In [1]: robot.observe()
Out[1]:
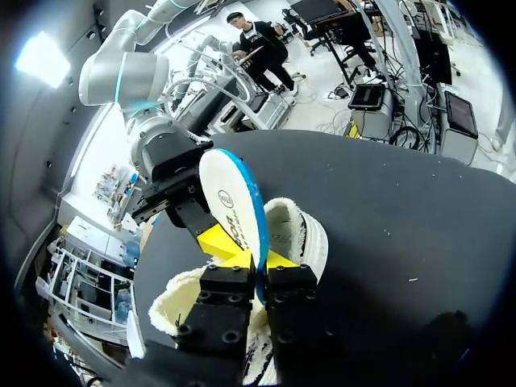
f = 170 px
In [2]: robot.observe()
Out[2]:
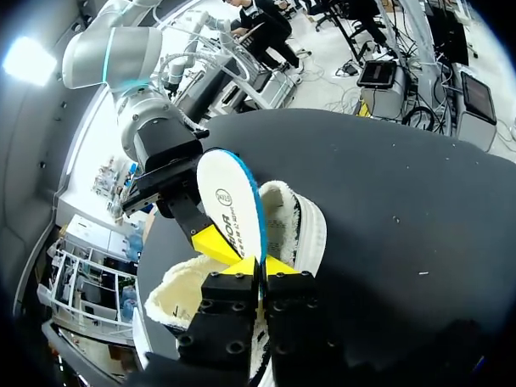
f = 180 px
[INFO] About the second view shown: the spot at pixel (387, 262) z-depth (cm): 10.7
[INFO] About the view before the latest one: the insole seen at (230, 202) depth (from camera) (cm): 10.5
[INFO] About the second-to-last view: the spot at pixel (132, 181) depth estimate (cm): 327.1
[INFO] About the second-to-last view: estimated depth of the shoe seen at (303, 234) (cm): 12.1
